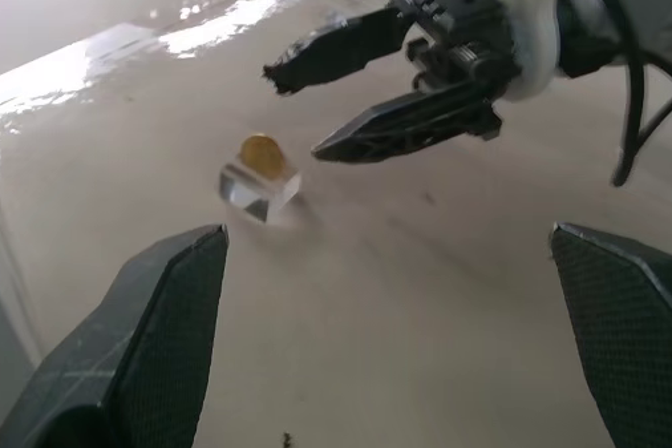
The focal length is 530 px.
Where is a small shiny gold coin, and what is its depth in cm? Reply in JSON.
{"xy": [263, 156], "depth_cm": 24.7}
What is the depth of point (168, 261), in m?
0.076
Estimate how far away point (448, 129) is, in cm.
23.4
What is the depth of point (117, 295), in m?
0.069
